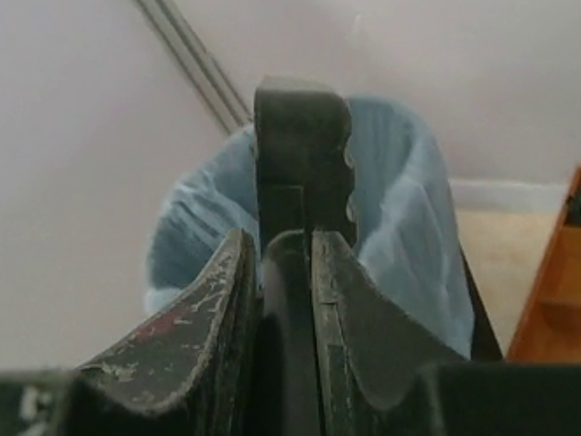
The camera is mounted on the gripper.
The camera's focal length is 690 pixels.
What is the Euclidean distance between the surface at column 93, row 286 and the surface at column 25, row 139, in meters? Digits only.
0.190
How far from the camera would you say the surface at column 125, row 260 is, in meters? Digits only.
0.847
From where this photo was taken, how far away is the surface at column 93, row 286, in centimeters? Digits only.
81.9
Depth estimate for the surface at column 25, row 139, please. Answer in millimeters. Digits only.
743
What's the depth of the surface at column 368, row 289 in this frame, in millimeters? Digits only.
108
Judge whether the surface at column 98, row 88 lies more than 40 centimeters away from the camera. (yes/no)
yes
